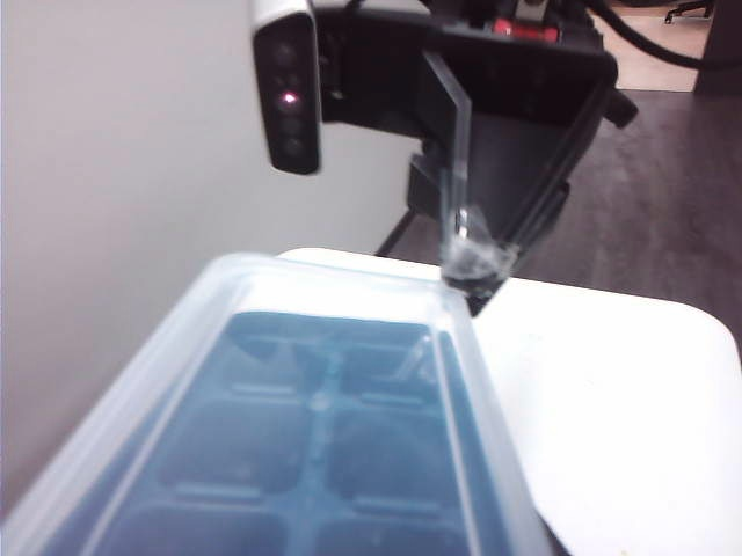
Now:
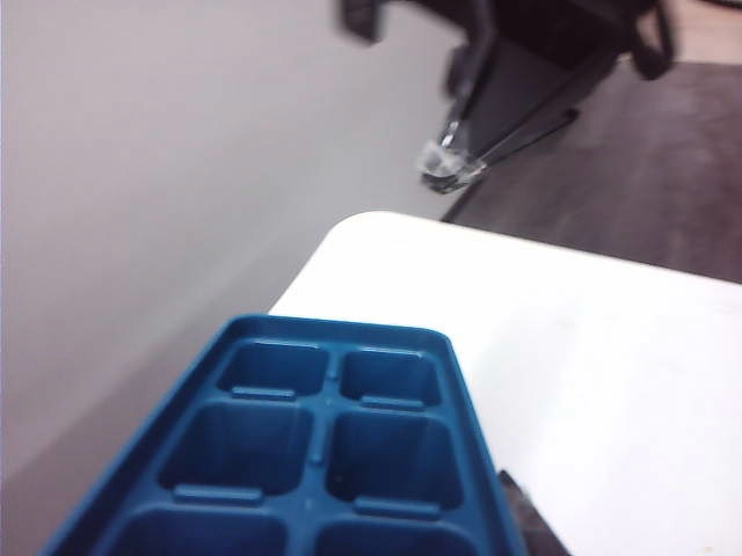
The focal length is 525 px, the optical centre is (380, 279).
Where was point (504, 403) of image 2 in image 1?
hidden
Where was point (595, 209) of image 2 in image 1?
hidden
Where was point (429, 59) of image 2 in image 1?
hidden
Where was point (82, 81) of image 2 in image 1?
out of view
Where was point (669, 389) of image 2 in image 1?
[582, 403]
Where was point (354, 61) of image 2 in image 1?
hidden
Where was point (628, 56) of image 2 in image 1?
moved
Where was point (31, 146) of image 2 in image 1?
out of view
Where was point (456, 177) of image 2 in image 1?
moved
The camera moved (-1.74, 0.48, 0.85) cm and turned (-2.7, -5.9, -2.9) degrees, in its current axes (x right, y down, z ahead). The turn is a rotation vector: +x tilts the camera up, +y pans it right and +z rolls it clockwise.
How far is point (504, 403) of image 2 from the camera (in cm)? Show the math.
Same point in image 1: hidden, so can't triangulate
Depth by eye ≈ 38.3 cm
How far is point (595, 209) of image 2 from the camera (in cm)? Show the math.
Same point in image 1: hidden, so can't triangulate
Depth by eye ≈ 177.7 cm
